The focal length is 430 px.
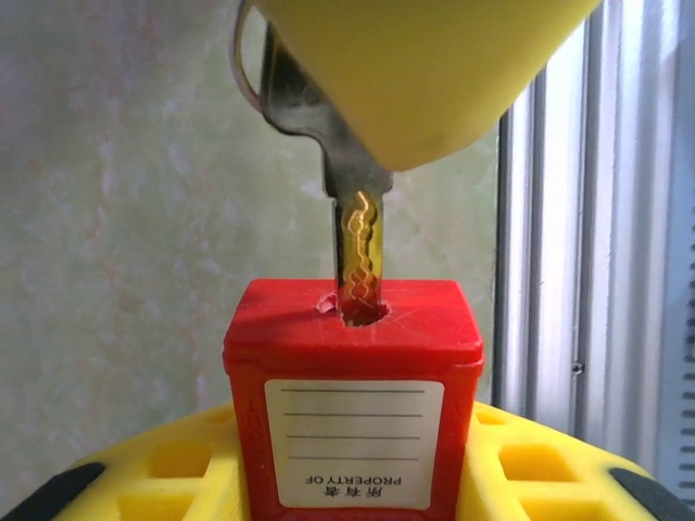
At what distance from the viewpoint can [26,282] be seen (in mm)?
302

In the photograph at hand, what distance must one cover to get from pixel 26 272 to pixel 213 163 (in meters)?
0.16

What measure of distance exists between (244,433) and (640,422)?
0.910 ft

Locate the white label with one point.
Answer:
[354,443]

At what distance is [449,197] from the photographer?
0.851 ft

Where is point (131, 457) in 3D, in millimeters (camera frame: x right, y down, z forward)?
(-33, 30, 64)

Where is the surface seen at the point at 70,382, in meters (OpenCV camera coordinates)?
(-0.200, 0.088, 0.304)

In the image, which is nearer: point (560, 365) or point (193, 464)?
point (193, 464)

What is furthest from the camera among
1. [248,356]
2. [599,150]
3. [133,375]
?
[133,375]

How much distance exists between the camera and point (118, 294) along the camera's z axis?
0.29 metres

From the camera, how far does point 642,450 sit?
25.6 centimetres

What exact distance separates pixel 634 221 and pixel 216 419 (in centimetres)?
26.1

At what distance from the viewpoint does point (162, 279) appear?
28.8 cm

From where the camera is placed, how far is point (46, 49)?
287mm

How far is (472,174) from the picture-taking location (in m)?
0.26

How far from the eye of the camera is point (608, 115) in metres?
0.25

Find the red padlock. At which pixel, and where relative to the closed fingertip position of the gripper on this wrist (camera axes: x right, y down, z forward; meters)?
(353,413), offset (0.000, -0.007, -0.031)

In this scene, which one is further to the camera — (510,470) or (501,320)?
(501,320)

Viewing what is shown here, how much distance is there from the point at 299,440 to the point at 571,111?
0.26m

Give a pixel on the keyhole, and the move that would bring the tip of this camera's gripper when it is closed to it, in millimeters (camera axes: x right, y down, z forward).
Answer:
[364, 312], offset (2, -22, -29)
